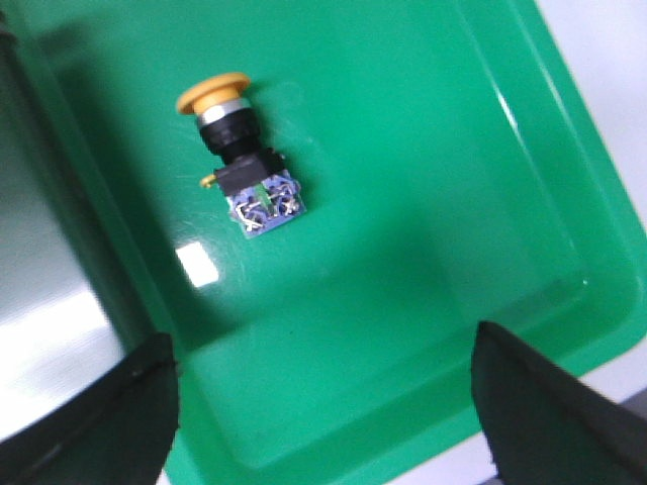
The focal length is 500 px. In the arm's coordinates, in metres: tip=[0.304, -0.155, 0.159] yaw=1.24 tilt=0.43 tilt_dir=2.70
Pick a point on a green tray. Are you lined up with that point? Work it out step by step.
Green tray: at (430, 123)
Spot straight below the gripper: (316, 309)
Error right in the picture ≈ 0.065 m
Error up in the picture ≈ 0.102 m
Picture right, in the arm's axes = (cos(yaw), sin(yaw)) = (cos(1.24), sin(1.24)) = (0.325, 0.946)
Picture up, in the arm's axes = (-sin(yaw), cos(yaw)) = (-0.946, 0.325)
Move = error right × picture right + error up × picture up = 0.065 × (0.325, 0.946) + 0.102 × (-0.946, 0.325) = (-0.075, 0.095) m
Goal = tip + move = (0.304, -0.155) + (-0.075, 0.095) = (0.229, -0.060) m
Distance to move = √((-0.075)² + 0.095²) = 0.121 m
Lined up (within 0.02 m)? 0.121 ≥ 0.02, so no
